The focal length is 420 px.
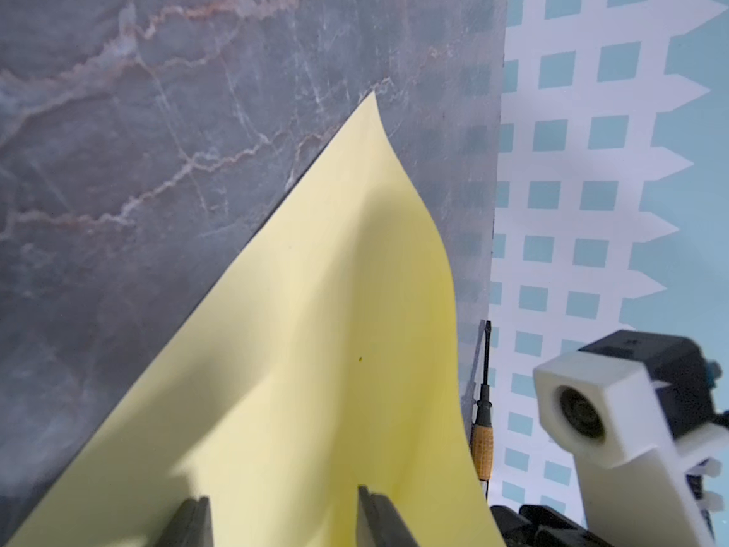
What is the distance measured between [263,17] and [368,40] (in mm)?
63

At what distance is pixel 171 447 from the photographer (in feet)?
0.266

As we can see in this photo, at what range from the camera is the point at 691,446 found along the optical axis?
18.4 centimetres

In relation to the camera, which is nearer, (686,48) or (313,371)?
(313,371)

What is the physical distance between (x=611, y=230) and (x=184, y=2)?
20.92 inches

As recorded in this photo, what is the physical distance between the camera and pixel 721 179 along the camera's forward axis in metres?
0.476

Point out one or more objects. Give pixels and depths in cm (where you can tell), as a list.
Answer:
- screwdriver [483, 437]: 48.8 cm
- tilted yellow sheet [319, 312]

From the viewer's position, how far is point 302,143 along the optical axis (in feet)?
0.389

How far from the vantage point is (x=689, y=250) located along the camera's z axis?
50.4cm

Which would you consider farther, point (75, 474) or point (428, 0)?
point (428, 0)

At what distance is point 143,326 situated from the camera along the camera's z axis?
0.072 meters

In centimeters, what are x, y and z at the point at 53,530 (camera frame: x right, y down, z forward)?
(-5.0, 3.9, 5.8)

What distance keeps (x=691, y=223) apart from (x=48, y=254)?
57.0 centimetres

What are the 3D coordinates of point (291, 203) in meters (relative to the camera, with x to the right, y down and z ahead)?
(-0.021, -0.018, 0.115)

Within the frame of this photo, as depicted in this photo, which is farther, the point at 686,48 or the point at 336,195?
the point at 686,48

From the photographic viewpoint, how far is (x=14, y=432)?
52 millimetres

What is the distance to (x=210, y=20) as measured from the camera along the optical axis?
82 mm
